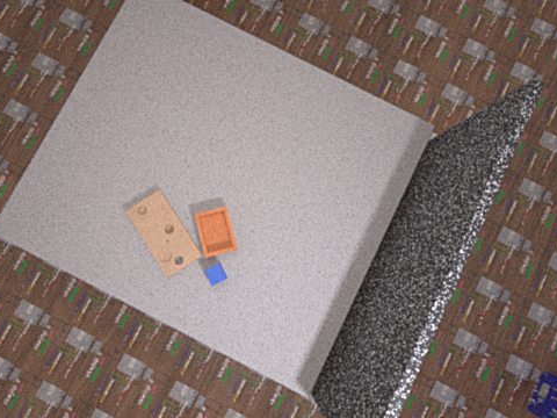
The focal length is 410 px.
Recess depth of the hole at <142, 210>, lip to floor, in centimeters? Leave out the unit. 1.1
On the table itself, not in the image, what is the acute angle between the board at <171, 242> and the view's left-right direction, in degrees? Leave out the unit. 56
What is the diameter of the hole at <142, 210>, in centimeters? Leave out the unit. 2.2
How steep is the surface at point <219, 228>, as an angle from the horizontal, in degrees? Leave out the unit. 0
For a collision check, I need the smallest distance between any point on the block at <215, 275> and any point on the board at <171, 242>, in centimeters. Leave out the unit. 3.2
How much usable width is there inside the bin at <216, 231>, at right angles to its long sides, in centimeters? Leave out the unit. 6.1
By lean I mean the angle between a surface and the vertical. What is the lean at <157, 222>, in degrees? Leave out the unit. 90
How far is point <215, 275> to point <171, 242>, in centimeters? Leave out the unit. 13.2
